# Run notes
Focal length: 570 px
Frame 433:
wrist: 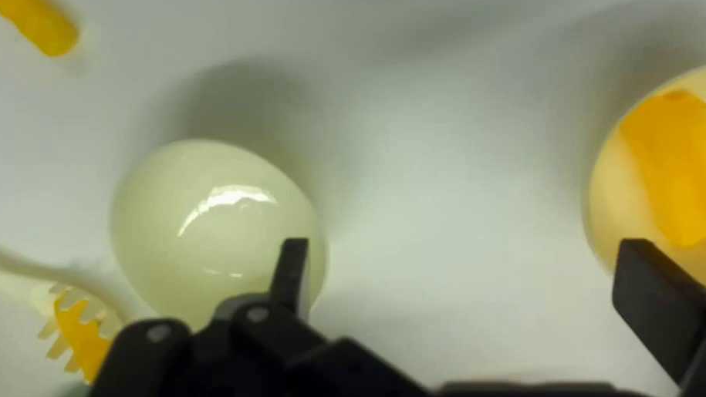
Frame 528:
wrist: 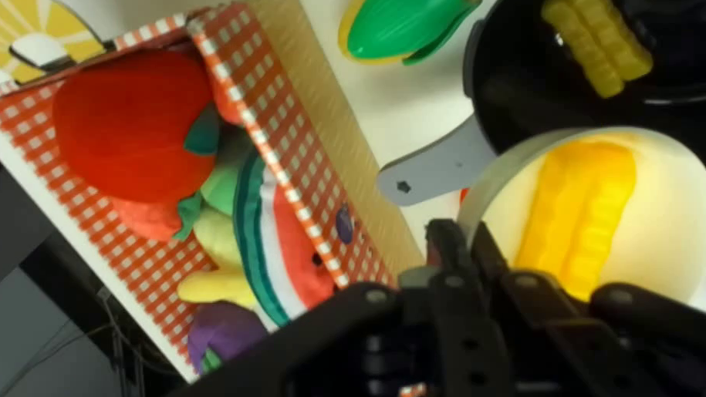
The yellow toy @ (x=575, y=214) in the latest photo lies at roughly 0.18 m from the camera.
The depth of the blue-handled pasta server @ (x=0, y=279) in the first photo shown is 0.26 m.
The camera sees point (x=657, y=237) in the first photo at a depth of 0.20 m.
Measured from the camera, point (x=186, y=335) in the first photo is 0.11 m away.
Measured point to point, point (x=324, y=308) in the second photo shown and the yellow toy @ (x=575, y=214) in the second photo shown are 0.10 m apart.
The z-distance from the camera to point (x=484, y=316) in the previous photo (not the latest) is 0.24 m.
